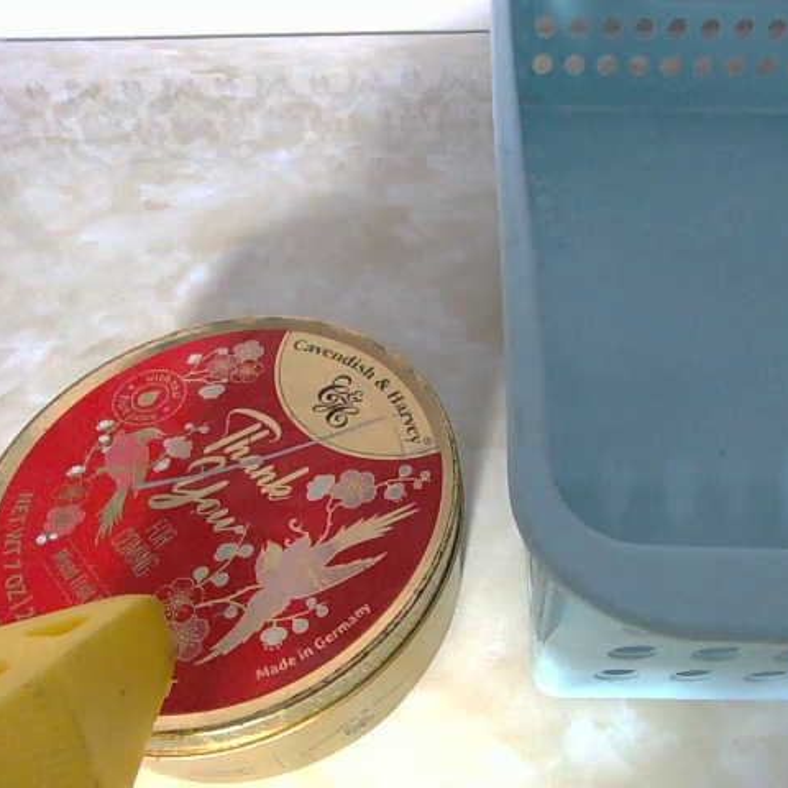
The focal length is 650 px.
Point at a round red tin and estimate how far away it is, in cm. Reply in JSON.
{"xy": [215, 526], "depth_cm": 12.6}
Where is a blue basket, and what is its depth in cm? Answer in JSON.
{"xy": [755, 329], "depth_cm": 21.4}
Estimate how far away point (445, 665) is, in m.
0.147
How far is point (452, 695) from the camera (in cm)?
14.3
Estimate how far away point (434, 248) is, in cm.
24.4
